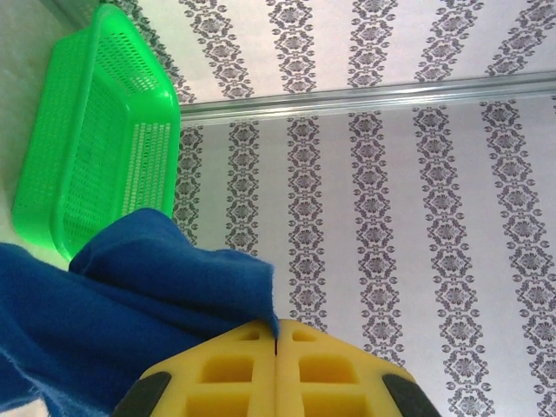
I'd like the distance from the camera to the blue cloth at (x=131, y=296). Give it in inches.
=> 4.0
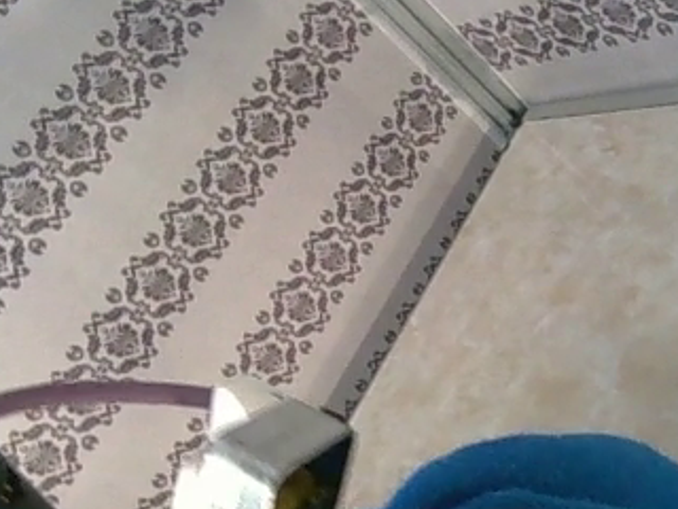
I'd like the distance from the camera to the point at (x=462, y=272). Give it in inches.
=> 30.7
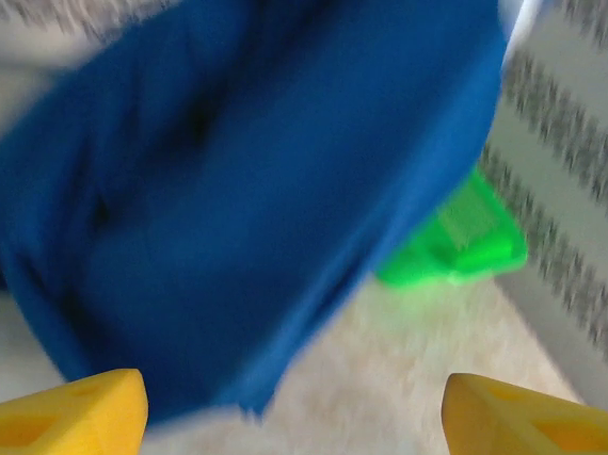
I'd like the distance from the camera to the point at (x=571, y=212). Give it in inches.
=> 26.1
